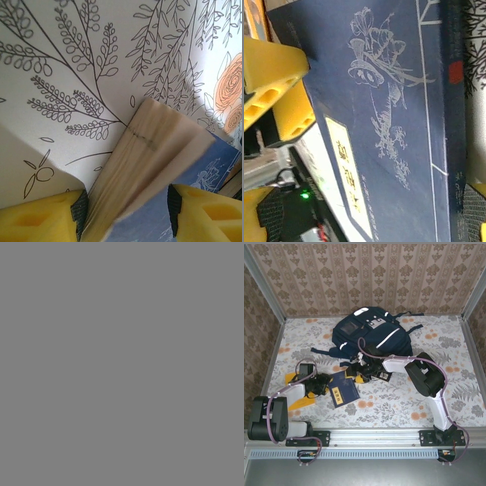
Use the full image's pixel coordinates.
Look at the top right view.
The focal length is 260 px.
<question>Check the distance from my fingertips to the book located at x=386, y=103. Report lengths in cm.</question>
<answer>roughly 3.7 cm</answer>
